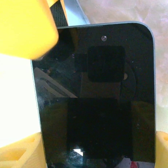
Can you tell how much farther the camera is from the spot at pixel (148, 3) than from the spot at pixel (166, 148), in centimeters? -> The extra depth of the spot at pixel (148, 3) over the spot at pixel (166, 148) is 10.1cm.
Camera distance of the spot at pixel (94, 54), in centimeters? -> In camera coordinates, the spot at pixel (94, 54) has a depth of 8.0cm.
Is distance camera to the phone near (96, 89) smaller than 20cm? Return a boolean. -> true
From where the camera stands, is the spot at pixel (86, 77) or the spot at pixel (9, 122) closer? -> Between the spot at pixel (86, 77) and the spot at pixel (9, 122), the one more in the foreground is the spot at pixel (86, 77).
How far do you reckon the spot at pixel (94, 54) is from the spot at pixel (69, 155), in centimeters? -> Going straight from the spot at pixel (94, 54) to the spot at pixel (69, 155) covers 6.4cm.
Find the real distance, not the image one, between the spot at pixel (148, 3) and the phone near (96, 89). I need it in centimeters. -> Straight-line distance, the spot at pixel (148, 3) to the phone near (96, 89): 15.3cm.
